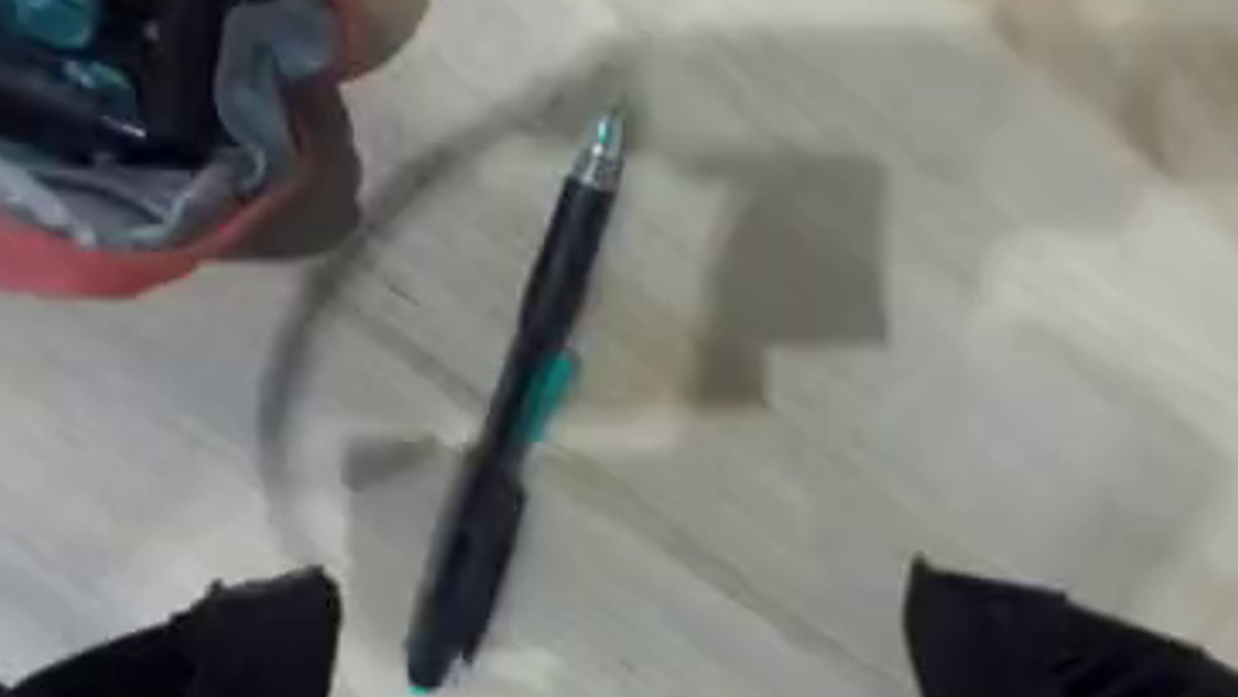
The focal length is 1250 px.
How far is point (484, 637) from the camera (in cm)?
31.1
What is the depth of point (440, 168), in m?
0.276
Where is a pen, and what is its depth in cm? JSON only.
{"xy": [474, 542], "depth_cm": 29.6}
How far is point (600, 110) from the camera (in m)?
0.272
